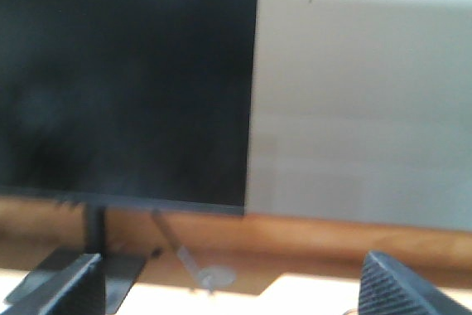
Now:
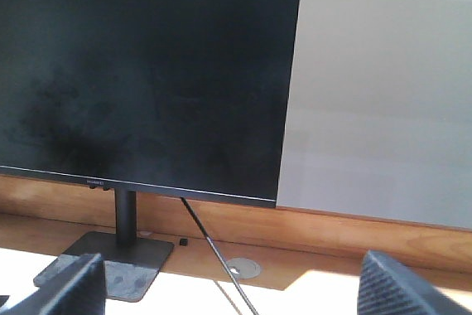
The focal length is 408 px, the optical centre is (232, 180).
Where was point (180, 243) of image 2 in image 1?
[154, 254]
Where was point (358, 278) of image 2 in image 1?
[329, 279]
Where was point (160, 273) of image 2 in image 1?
[134, 285]
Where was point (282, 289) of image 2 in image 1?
[257, 295]
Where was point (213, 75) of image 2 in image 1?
[178, 87]
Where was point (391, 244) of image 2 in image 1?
[360, 244]
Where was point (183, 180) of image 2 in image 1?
[153, 191]
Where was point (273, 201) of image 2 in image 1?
[244, 208]
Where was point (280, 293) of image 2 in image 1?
[255, 299]
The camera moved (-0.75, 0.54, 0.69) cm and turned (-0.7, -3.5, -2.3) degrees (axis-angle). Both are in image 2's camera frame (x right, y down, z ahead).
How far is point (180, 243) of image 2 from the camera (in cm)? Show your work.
In image 1: (154, 254)
Lens distortion: small
With the camera's turn undone = (154, 254) rotated by (0.7, 3.5, 2.3) degrees = (177, 246)
Parallax in x = 177 - 180 = -3 px, too small to triangulate
Depth by eye: about 78.2 cm
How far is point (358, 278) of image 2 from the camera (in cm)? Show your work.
In image 1: (329, 279)
Lens distortion: small
With the camera's turn undone = (329, 279) rotated by (0.7, 3.5, 2.3) degrees = (351, 280)
Parallax in x = 351 - 358 = -7 px, too small to triangulate
Depth by eye: about 71.3 cm
